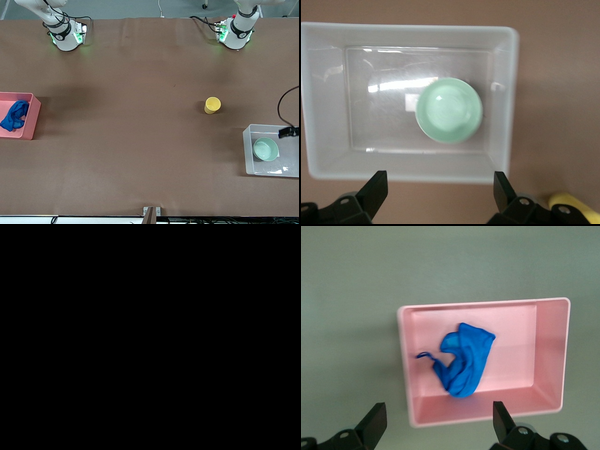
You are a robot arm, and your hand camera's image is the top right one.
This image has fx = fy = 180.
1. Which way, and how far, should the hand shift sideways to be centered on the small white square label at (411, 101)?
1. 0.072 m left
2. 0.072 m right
1
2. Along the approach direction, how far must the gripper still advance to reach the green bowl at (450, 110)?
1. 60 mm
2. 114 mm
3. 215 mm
3
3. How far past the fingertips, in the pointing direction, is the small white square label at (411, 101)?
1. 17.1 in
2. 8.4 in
2
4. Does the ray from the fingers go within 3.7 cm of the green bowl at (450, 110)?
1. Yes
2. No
2
